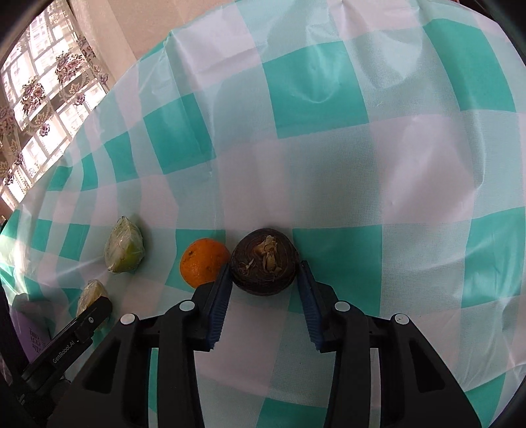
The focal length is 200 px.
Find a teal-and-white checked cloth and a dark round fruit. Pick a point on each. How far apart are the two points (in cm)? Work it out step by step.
Teal-and-white checked cloth: pixel (366, 129), depth ≈ 9.6 cm
Dark round fruit: pixel (263, 262), depth ≈ 10.9 cm
Gap across the image ≈ 9.3 cm
Depth gap = 10.9 − 9.6 = 1.3 cm
Distance = √(gap across the image² + depth gap²) = √(9.3² + 1.3²) = 9.4 cm
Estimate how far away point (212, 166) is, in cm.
15.2
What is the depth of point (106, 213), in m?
0.217
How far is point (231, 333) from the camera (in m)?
0.117
